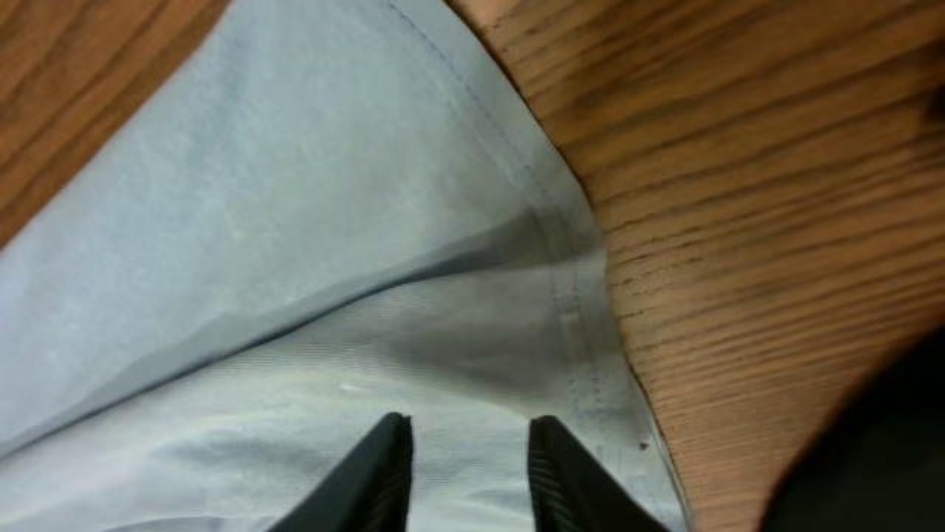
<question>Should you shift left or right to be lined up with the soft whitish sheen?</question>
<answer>Left for the soft whitish sheen.</answer>
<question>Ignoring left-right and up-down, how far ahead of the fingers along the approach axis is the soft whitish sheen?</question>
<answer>2.7 inches forward.</answer>
